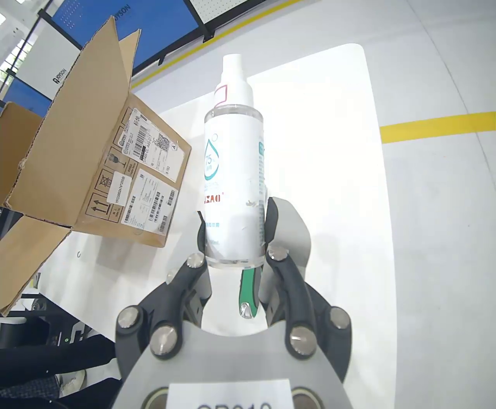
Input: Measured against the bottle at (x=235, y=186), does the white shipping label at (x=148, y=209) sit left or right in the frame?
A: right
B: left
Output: B
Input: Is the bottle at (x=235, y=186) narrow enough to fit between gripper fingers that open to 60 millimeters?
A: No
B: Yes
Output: B
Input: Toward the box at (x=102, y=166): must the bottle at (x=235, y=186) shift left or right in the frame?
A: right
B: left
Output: B
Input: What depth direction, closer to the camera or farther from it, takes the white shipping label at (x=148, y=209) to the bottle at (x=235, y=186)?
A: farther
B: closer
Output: B
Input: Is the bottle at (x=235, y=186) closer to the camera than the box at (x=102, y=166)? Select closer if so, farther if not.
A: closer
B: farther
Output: A
